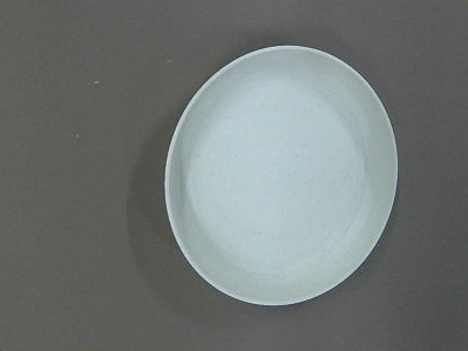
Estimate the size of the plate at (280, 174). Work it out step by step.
Actual size ~ 20.2 cm
Opposite edges: (280, 46), (280, 304)
Apparent size = 304 - 46 = 258 px
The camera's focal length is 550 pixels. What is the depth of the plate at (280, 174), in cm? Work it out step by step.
Depth = focal length * actual size / apparent size = 550 * 20.2 / 258 = 43.1 cm
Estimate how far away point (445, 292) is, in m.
0.524
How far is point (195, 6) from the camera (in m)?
0.404
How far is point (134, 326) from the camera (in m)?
0.402
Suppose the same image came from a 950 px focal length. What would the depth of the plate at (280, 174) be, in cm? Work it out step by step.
Depth = focal length * actual size / apparent size = 950 * 20.2 / 258 = 74.4 cm
